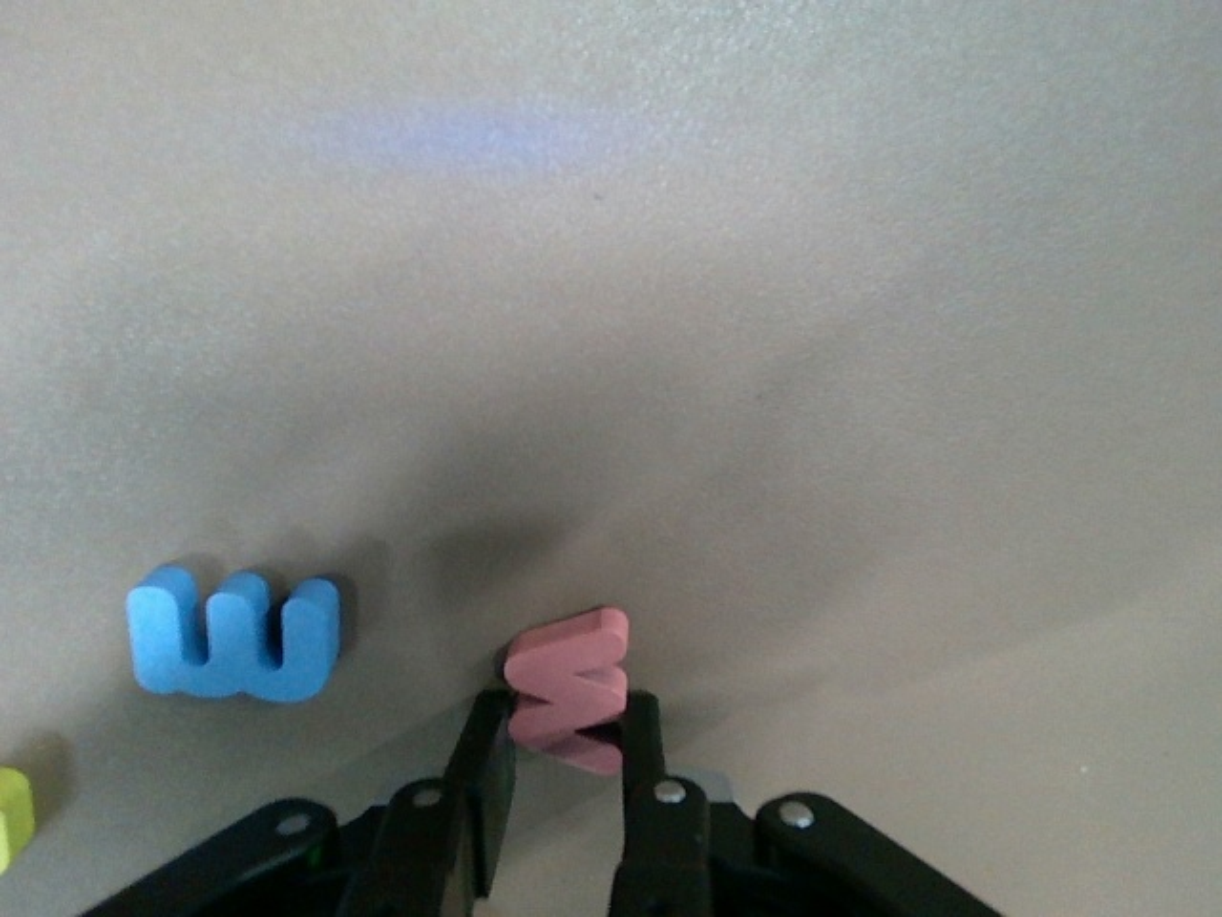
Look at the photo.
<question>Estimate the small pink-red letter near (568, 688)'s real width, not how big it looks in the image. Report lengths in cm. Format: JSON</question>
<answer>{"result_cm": 2.3}</answer>
